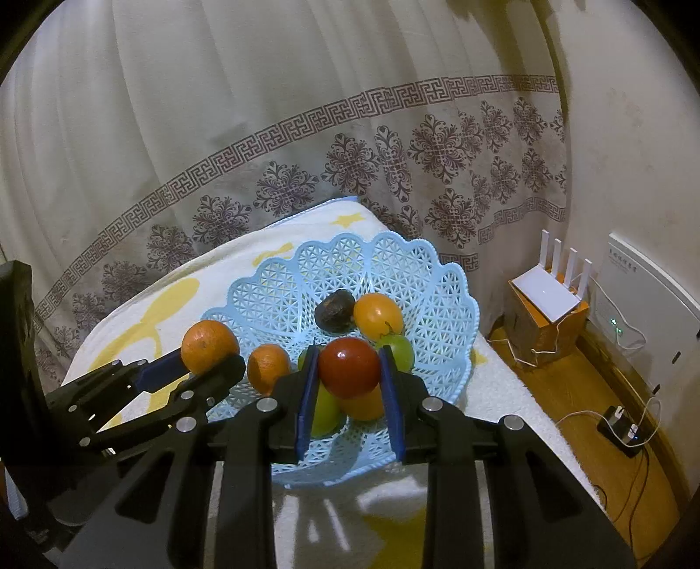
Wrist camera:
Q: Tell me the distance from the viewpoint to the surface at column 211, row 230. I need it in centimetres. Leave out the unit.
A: 53.7
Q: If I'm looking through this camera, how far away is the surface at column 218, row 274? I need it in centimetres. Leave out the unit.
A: 42.2
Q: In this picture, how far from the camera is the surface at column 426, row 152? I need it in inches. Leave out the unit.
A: 19.1
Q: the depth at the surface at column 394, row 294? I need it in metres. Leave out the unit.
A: 0.229
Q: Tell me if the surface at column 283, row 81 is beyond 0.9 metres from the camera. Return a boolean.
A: false
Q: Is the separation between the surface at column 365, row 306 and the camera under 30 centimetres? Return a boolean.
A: true
